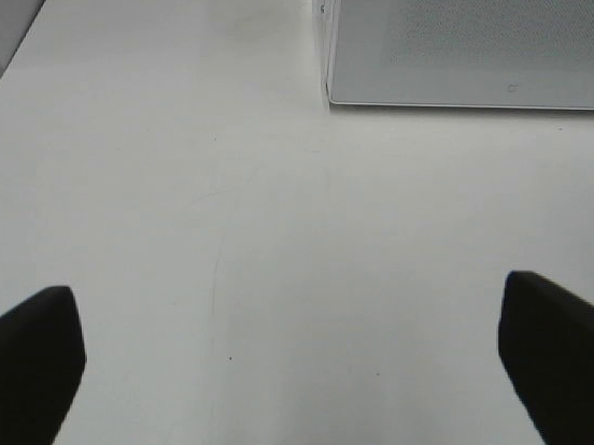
Depth of pixel (492, 108) from the viewer? No need to be exact.
roughly 55 centimeters
Estimate depth: pixel (180, 118). No need to be exact.
roughly 54 centimeters
Tell me by how much pixel (166, 71) is farther from the camera than pixel (526, 315). No need to be exact.
roughly 47 centimeters
